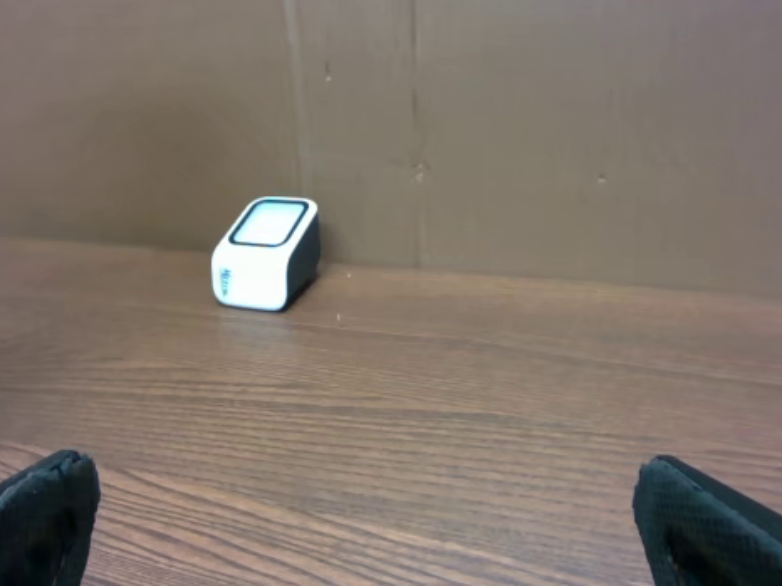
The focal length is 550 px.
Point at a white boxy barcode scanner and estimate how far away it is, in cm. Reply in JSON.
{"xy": [265, 259], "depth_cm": 55.7}
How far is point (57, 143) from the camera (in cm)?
79.8
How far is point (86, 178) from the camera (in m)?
0.803
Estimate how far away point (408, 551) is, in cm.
30.1
